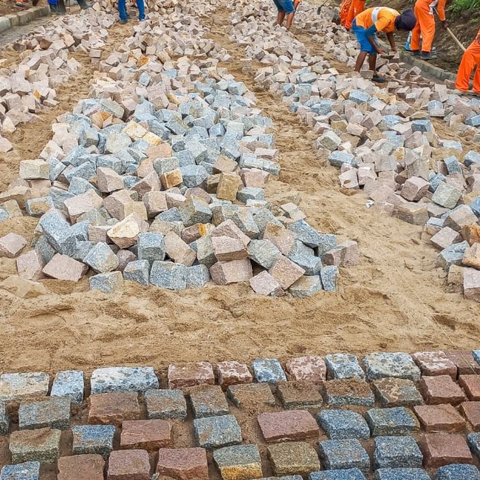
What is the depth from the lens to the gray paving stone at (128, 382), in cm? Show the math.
Edge pixels: (89, 381), (158, 379)
True span parallel to the image plane ≈ 35.0 cm
Apparent span = √((158 - 89)² + (381 - 379)²) = 69 px
Focal length ≈ 550 px
Depth = focal length · true span / apparent span = 550 · 35.0 / 69 = 279.0 cm
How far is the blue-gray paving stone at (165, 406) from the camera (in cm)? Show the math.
Edge pixels: (144, 403), (186, 403)
True span parallel to the image plane ≈ 20.1 cm
Apparent span = 186 - 144 = 42 px
Depth = focal length · true span / apparent span = 550 · 20.1 / 42 = 263.2 cm
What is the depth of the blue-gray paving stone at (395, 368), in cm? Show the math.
Edge pixels: (364, 366), (418, 367)
True span parallel to the image plane ≈ 29.6 cm
Apparent span = √((418 - 364)² + (367 - 366)²) = 54 px
Depth = focal length · true span / apparent span = 550 · 29.6 / 54 = 301.5 cm
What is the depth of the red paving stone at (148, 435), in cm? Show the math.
Edge pixels: (119, 435), (171, 435)
True span parallel to the image plane ≈ 23.3 cm
Apparent span = 171 - 119 = 52 px
Depth = focal length · true span / apparent span = 550 · 23.3 / 52 = 246.4 cm
